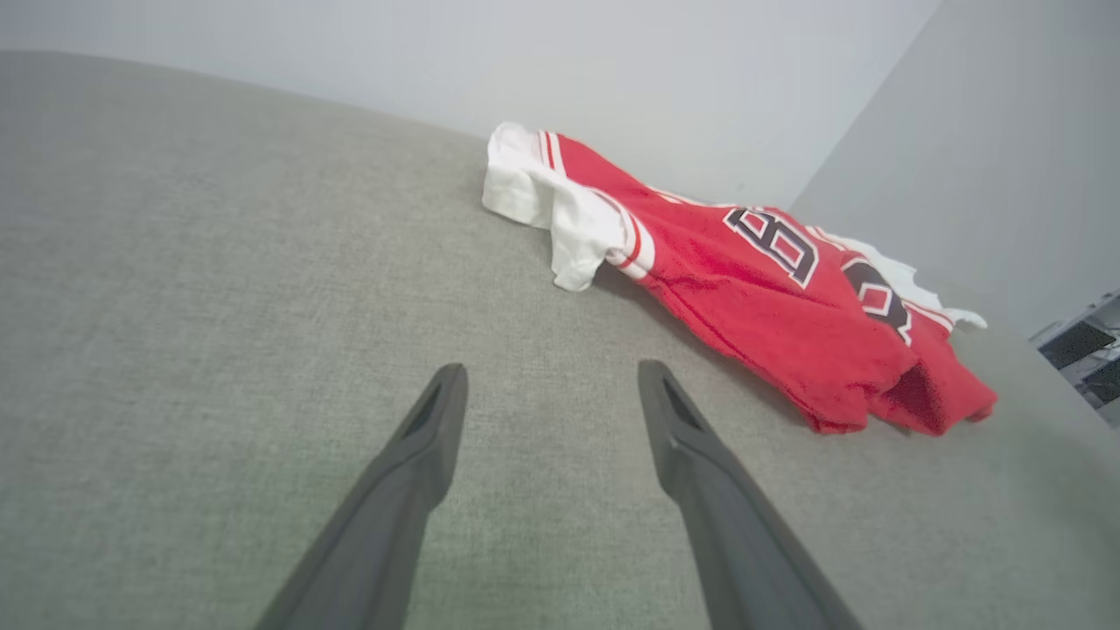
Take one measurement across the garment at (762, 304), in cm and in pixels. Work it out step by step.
Physical span ~ 33.3 cm
Opposite edges: (483, 183), (990, 404)
Apparent span = sqrt((990 - 483)**2 + (404 - 183)**2) = 553 px
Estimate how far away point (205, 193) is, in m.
0.218
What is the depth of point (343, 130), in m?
0.304
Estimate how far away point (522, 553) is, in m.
0.148
